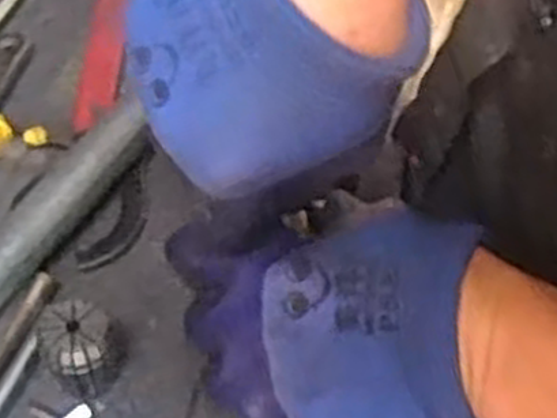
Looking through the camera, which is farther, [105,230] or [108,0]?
[108,0]

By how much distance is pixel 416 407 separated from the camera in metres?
0.413

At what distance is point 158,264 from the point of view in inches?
19.67

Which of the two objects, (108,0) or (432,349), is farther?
(108,0)

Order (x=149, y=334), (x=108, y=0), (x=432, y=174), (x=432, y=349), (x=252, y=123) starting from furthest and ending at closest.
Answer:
(x=108, y=0), (x=432, y=174), (x=149, y=334), (x=432, y=349), (x=252, y=123)

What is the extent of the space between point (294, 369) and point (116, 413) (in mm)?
90

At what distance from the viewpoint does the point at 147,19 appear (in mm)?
371

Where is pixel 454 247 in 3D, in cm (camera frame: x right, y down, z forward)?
(6.7, 1.5, 41.6)

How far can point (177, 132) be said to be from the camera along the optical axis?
1.206 ft

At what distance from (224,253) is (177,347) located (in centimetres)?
6.6

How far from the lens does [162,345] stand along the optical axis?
475 mm

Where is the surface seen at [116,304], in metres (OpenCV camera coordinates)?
(-0.074, 0.043, 0.489)

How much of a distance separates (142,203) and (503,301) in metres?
0.198

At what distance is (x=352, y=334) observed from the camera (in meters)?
0.406

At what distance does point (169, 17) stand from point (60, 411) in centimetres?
18.2

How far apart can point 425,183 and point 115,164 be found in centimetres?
15.6

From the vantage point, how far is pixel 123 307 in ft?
1.599

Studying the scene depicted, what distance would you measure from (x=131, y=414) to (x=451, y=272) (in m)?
0.148

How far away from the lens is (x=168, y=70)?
36.7 centimetres

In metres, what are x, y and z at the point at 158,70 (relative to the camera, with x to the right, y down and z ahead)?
(-0.041, -0.047, 0.369)

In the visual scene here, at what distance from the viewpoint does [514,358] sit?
0.379m

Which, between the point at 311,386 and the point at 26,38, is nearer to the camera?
the point at 311,386

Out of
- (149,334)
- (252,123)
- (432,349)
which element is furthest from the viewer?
(149,334)
